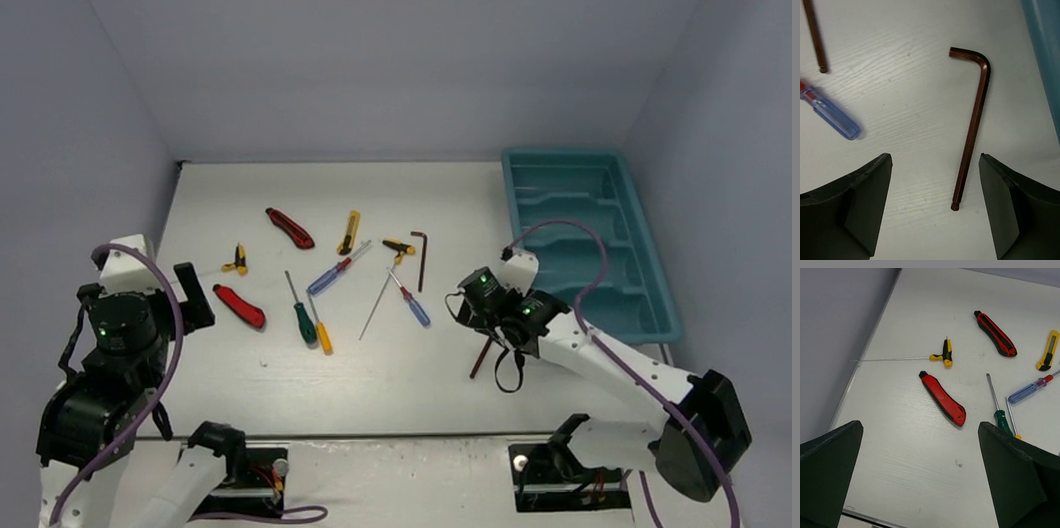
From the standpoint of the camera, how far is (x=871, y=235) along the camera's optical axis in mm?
108

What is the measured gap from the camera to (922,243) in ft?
0.866

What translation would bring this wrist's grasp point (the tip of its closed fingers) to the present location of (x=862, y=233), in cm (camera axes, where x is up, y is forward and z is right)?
(-2.6, -5.4, -3.3)

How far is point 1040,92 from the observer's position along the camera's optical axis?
215 mm

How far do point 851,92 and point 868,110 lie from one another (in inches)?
1.18

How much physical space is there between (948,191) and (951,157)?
4.1 cm

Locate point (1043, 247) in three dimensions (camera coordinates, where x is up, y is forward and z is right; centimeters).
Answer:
(-3.6, 6.4, 3.5)

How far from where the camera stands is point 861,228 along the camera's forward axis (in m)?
0.095

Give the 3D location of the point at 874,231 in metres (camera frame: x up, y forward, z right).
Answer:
(-0.053, 0.112, -0.029)

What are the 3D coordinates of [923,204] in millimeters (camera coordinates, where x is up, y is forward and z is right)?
(-89, 256, -7)

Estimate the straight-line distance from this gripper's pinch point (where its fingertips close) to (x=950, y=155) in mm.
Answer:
95

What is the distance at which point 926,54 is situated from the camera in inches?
9.06

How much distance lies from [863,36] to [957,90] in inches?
4.79

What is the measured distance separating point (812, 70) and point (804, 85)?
0.069 ft

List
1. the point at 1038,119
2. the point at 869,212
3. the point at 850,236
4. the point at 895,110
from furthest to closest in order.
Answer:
the point at 895,110 → the point at 1038,119 → the point at 869,212 → the point at 850,236

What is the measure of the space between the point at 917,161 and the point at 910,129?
38 mm

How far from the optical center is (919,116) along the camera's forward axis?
241 mm

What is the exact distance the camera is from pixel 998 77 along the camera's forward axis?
220mm

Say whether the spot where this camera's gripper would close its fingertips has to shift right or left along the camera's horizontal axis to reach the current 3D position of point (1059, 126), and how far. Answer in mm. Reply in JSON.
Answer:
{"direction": "right", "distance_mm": 81}

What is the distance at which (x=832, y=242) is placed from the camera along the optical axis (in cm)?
7.0

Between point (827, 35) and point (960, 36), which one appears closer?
point (960, 36)

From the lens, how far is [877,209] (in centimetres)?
11.9

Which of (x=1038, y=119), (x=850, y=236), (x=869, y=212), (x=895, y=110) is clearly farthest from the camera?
(x=895, y=110)

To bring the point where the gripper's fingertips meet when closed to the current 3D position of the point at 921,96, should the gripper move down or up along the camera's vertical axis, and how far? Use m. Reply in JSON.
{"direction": "up", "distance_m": 0.058}

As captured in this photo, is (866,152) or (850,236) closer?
(850,236)

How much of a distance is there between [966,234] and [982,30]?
0.756 ft

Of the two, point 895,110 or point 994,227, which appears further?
point 895,110
